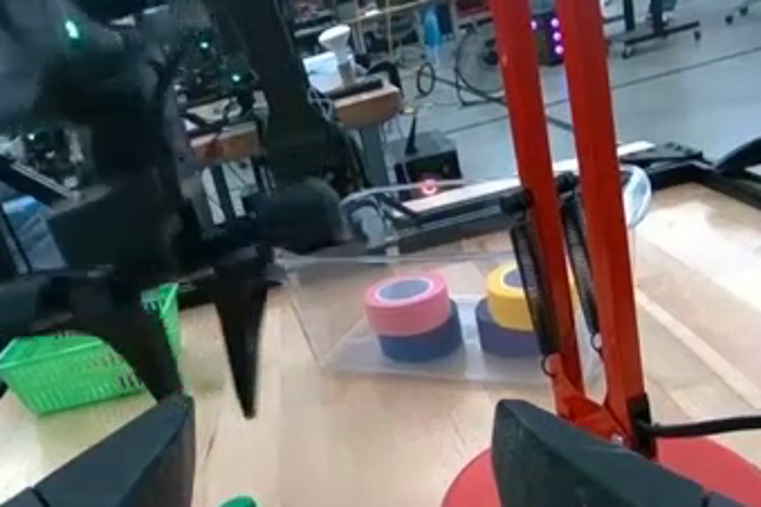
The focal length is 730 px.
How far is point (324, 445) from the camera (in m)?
0.467
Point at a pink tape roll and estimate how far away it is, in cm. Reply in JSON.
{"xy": [407, 299], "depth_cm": 47.8}
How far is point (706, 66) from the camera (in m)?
4.461
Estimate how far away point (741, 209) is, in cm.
62.4
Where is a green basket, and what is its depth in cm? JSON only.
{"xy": [63, 373], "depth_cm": 60.5}
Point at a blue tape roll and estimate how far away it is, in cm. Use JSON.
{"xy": [427, 346], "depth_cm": 49.7}
